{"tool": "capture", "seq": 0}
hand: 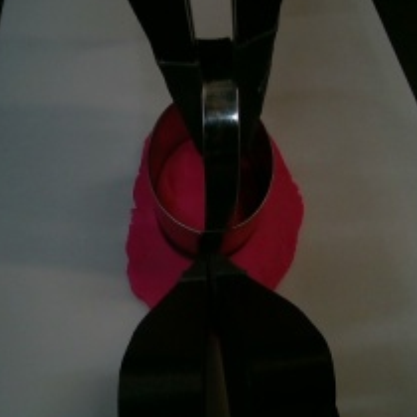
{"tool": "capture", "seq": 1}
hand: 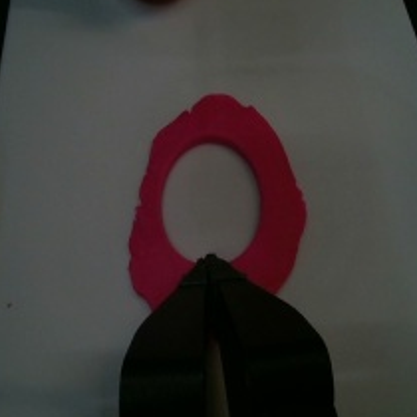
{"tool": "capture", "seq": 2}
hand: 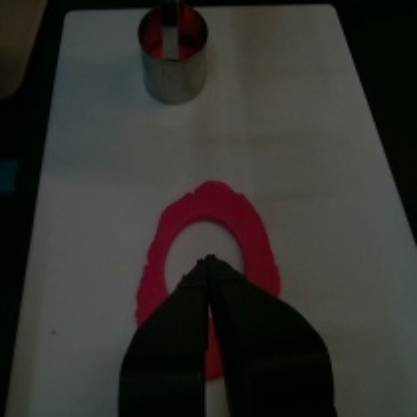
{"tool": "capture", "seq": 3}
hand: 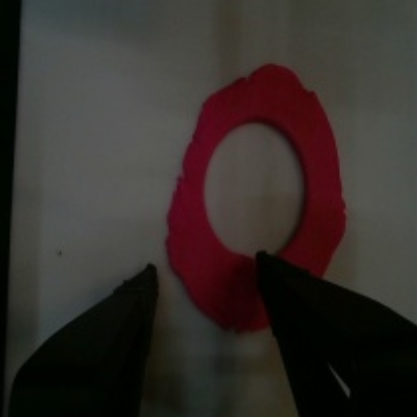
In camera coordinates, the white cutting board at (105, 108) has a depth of 14.5 cm.
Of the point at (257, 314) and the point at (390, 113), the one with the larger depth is the point at (390, 113).
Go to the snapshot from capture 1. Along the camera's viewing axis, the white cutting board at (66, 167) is 15.7 cm out.
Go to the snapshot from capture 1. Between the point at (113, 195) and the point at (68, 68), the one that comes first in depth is the point at (113, 195).
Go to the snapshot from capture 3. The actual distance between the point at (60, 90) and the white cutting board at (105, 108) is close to 2.1 cm.
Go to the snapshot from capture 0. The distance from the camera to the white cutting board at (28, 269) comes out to 13.9 cm.
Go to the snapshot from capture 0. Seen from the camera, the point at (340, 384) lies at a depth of 12.5 cm.
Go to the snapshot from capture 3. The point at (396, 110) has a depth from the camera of 16.9 cm.
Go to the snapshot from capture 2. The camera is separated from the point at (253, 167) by 22.5 cm.
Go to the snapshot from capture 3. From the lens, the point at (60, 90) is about 14.2 cm away.
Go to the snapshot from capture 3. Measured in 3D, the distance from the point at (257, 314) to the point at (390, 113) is 10.8 cm.
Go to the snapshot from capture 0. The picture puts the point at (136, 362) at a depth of 7.2 cm.
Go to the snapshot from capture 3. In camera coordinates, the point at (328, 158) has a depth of 15.8 cm.
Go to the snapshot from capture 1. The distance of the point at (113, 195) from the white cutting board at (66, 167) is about 2.8 cm.
